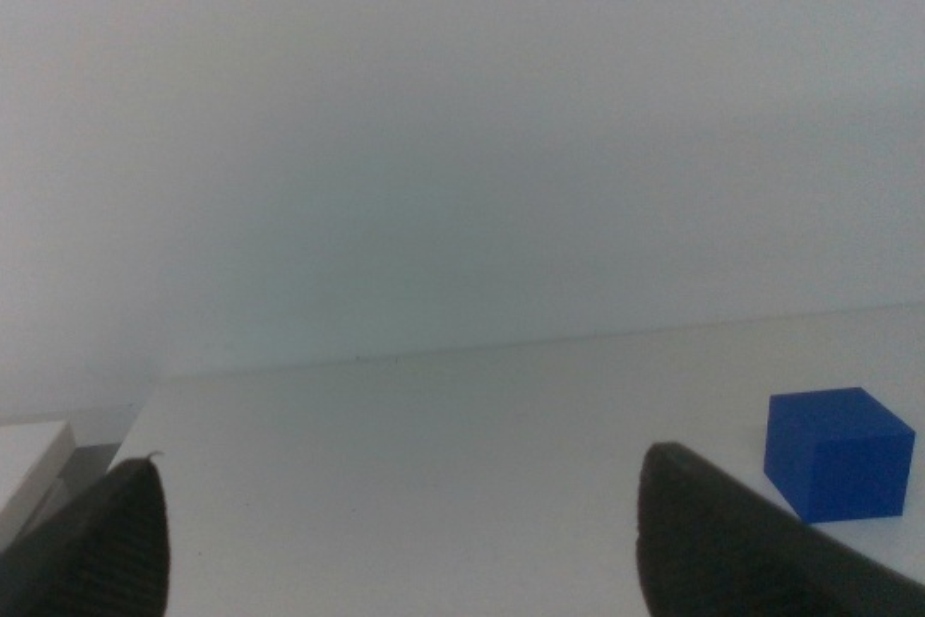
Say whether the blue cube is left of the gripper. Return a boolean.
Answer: False
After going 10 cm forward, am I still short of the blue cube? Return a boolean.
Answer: True
